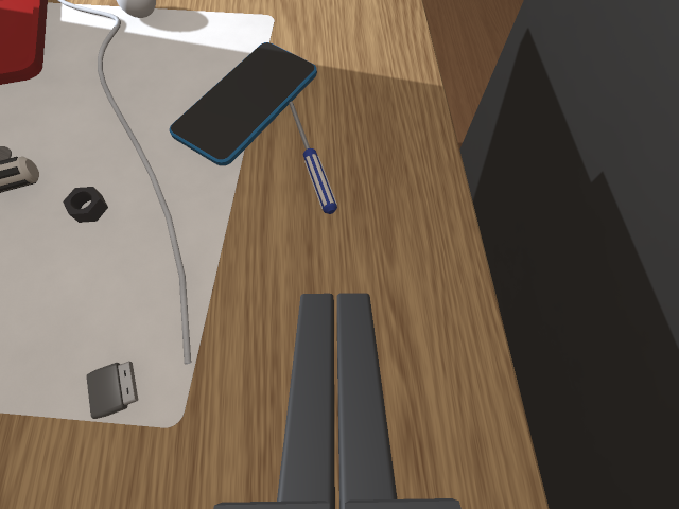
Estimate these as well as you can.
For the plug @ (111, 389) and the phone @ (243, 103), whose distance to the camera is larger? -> The phone
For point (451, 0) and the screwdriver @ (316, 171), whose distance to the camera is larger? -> Point (451, 0)
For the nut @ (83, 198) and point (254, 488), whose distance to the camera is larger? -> The nut @ (83, 198)
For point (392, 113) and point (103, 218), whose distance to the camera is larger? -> Point (392, 113)
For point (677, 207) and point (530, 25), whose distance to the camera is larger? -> Point (530, 25)
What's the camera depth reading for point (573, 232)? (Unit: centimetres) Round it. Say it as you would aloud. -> Fifty centimetres
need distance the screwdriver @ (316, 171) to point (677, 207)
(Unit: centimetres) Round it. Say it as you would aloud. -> Thirty-three centimetres
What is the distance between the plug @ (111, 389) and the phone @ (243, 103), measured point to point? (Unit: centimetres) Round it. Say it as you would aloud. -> Twenty-six centimetres
